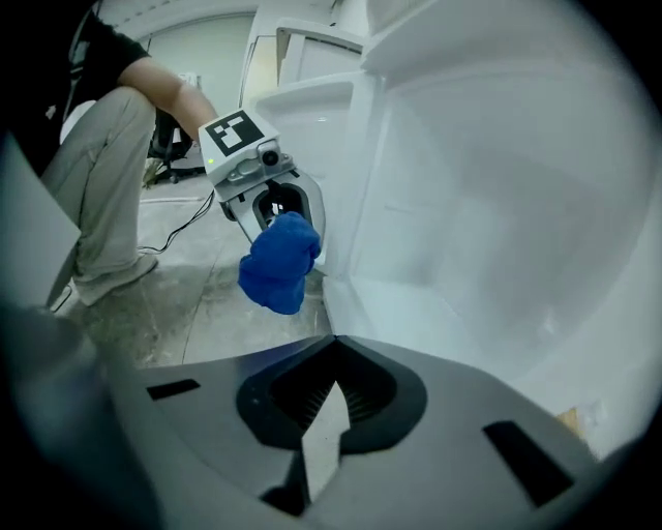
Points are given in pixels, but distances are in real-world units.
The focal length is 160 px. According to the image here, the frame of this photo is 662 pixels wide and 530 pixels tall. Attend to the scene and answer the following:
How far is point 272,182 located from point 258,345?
24.7 centimetres

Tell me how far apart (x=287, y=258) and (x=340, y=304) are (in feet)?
0.53

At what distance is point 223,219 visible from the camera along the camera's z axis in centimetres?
56.4

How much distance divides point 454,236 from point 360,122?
0.788 ft

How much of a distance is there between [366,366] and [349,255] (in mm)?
219

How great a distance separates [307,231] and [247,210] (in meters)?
0.08

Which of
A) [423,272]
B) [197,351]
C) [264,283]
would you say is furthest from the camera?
[423,272]

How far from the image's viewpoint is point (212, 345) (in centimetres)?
20.6

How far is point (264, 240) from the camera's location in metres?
0.13

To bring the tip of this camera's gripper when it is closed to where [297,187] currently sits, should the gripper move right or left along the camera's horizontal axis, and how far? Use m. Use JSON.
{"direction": "left", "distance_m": 0.034}

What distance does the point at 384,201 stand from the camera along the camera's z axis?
0.22 m

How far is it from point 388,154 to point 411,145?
0.04m

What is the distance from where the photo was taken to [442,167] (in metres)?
0.19

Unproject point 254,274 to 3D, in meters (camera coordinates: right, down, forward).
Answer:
(-0.066, 0.011, 0.126)

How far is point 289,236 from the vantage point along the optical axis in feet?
0.43

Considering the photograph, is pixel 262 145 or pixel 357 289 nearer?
pixel 262 145

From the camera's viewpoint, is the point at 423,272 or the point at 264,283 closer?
the point at 264,283

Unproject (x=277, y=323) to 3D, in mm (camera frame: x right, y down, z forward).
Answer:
(-100, 114, 268)

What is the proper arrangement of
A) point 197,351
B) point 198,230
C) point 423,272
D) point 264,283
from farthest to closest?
1. point 198,230
2. point 423,272
3. point 197,351
4. point 264,283

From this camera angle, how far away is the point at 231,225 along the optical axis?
532 mm

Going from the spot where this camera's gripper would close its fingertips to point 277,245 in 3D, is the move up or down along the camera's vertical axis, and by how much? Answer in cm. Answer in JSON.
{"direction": "up", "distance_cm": 6.6}

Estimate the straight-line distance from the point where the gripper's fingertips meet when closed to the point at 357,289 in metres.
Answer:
0.17

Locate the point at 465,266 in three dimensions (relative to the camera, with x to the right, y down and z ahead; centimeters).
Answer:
(23.2, 0.9, 22.3)

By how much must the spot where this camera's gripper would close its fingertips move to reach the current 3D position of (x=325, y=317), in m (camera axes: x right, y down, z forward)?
(-0.007, 0.056, 0.189)

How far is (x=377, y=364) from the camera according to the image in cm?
6.7

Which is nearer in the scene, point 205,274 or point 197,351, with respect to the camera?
point 197,351

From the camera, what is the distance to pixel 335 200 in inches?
9.97
